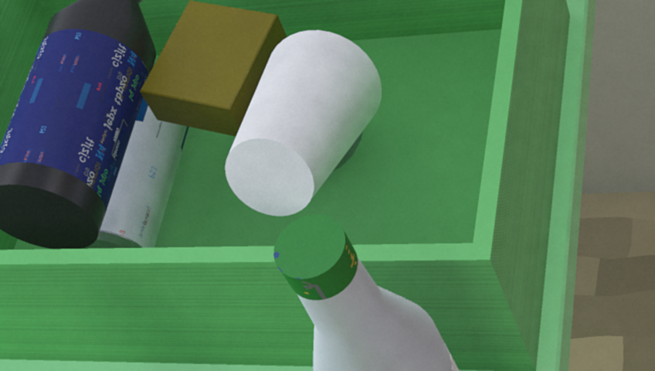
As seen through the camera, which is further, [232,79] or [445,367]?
[232,79]

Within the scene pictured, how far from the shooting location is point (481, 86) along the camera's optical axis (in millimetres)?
808

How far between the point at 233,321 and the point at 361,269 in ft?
0.693

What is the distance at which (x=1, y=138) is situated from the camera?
0.848 meters

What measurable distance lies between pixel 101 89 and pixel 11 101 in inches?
6.33

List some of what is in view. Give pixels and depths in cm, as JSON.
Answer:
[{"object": "box", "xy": [212, 66], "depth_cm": 75.0}]

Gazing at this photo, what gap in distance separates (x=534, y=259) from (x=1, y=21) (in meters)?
0.407

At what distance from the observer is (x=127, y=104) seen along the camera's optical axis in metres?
0.740

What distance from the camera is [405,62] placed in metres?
0.841

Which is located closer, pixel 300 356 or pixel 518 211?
pixel 518 211

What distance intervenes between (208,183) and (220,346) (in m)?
0.143

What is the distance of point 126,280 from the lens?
26.75 inches

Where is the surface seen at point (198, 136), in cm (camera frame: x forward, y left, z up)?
(86.3, 9.0, 3.4)

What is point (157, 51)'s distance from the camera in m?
0.920

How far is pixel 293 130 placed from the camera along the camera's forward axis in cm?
64.9

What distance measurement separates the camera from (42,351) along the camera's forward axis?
785 mm

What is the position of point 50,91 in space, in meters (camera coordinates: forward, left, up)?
(0.718, 0.160, 0.054)

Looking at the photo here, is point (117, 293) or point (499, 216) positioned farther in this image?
point (117, 293)
